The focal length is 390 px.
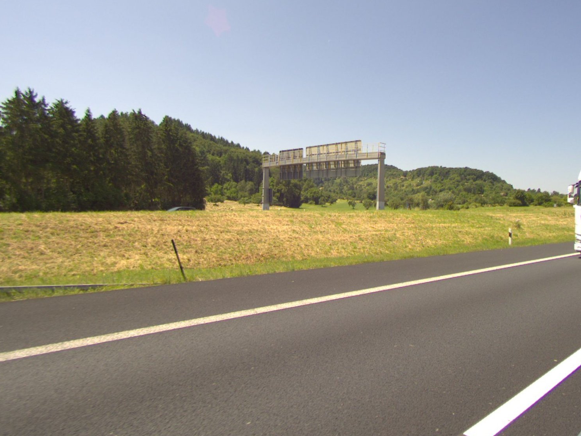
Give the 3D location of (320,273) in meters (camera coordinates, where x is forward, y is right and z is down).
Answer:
(10.10, 0.78, 1.38)

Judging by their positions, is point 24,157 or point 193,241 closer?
point 193,241

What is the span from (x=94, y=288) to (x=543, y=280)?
33.3ft

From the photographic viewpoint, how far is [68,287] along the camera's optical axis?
7780mm

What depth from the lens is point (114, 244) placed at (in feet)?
42.1

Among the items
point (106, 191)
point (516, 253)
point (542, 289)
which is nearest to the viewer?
point (542, 289)

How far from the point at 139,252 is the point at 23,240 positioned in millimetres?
3148

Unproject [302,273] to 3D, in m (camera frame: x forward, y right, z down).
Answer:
(10.20, 0.32, 1.40)

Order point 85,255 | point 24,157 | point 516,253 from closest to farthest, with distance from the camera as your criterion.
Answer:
point 85,255
point 516,253
point 24,157

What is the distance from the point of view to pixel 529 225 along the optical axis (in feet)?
120

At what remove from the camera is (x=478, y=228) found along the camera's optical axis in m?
28.8

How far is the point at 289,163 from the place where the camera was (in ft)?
170

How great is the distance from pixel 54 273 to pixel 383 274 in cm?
849

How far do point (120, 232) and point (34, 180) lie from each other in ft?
174

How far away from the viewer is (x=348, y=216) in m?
24.4

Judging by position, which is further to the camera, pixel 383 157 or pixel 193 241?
pixel 383 157

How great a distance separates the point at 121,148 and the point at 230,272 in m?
68.8

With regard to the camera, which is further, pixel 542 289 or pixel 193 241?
pixel 193 241

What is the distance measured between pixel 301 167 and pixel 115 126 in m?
38.4

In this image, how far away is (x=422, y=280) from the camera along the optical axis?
9.10 metres

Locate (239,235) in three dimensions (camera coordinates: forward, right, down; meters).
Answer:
(16.46, -2.11, 0.69)

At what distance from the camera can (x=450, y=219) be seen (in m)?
31.0

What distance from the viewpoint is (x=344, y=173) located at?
47.0m
